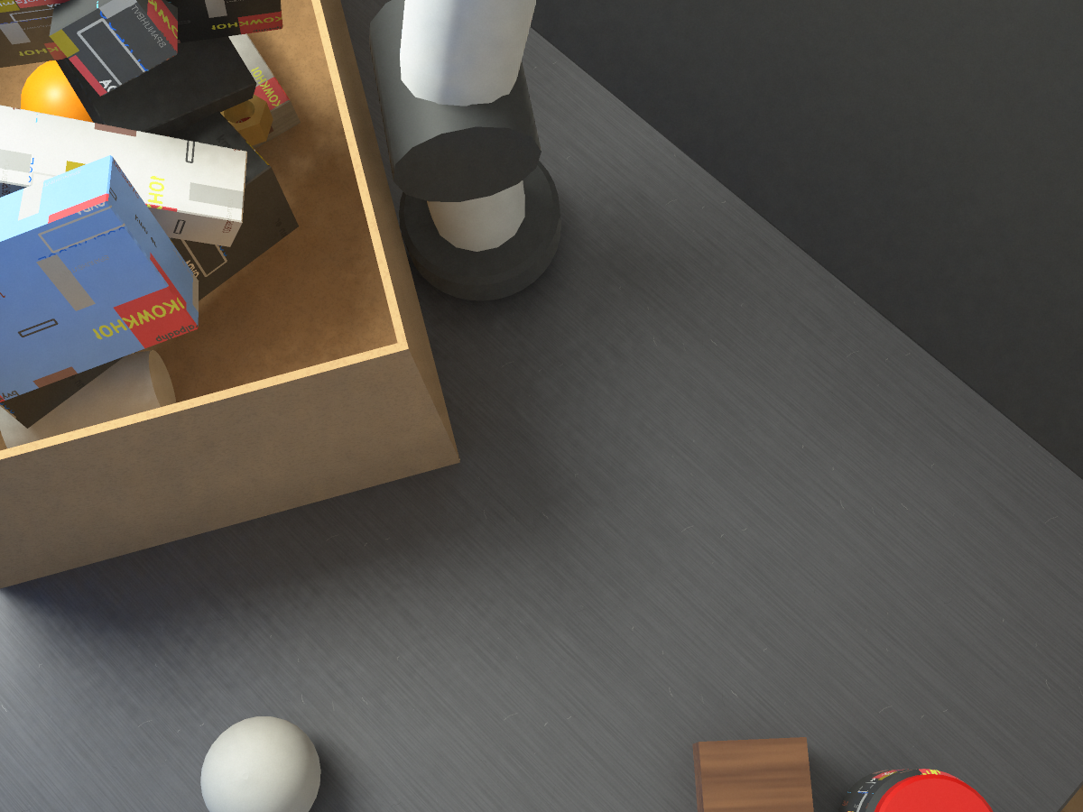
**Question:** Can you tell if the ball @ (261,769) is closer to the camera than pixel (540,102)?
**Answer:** Yep.

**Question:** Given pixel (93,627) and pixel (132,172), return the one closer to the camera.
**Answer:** Pixel (132,172) is nearer.

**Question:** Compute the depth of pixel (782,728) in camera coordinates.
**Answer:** Somewhere near 0.740 meters.

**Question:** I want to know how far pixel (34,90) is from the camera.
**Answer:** Its depth is about 0.806 meters.

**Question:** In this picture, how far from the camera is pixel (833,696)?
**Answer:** 0.743 meters from the camera.

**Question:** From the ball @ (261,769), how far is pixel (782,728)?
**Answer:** Looks like 0.300 meters.

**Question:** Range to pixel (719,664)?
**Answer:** The depth is 0.752 meters.

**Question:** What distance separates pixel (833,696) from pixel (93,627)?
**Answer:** The distance is about 0.453 meters.

